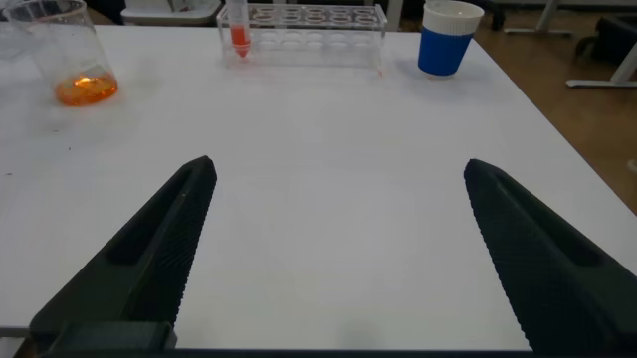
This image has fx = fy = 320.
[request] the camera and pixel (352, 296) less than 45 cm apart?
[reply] Yes.
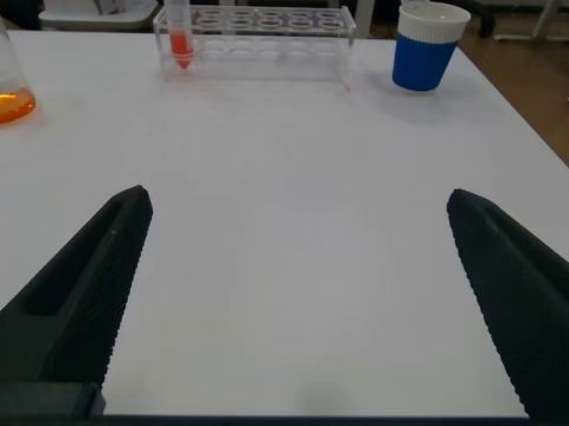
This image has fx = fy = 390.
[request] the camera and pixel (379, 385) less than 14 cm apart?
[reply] No.
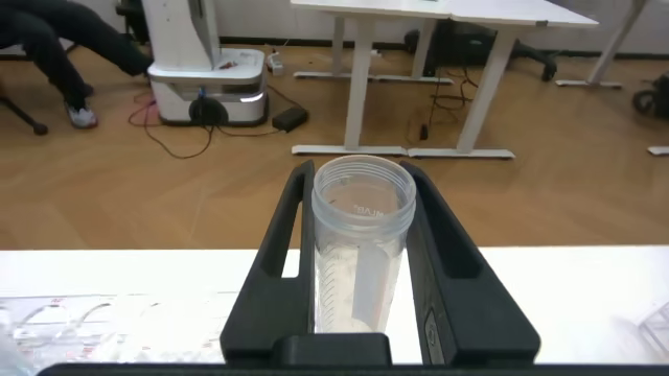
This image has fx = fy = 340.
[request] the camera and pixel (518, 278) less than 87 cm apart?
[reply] Yes.
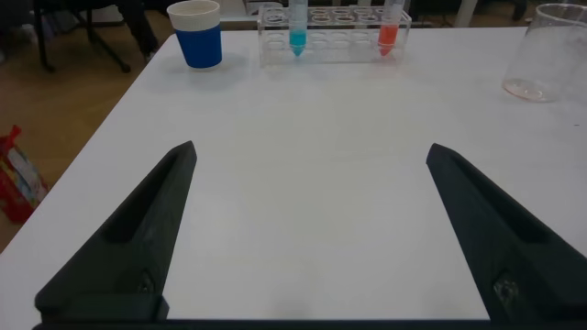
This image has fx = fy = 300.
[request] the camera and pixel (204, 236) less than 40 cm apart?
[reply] Yes.
